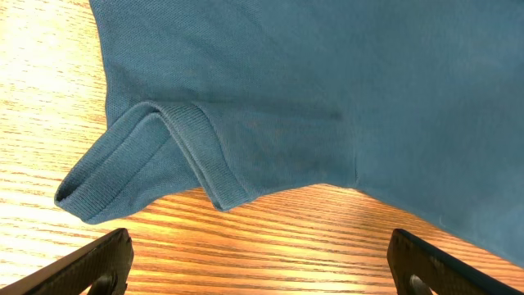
Distance from the end of the fingers to the short sleeve near [140, 165], please.
Answer: 0.101 metres
